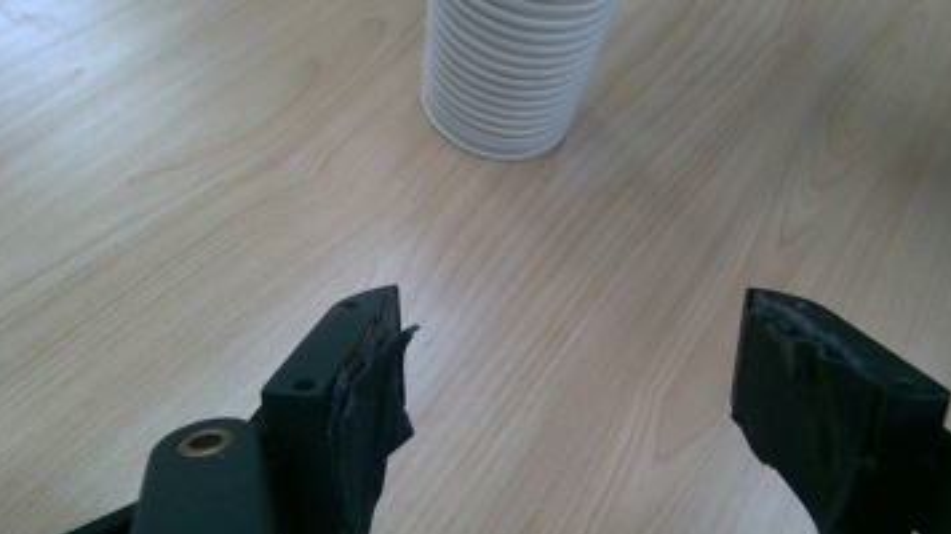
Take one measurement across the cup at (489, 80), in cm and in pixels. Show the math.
Actual size ~ 7.0 cm
Edges: (423, 80), (589, 80)
Apparent size = 589 - 423 = 166 px
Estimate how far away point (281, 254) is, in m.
0.221
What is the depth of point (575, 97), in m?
0.250
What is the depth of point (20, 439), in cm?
17.9
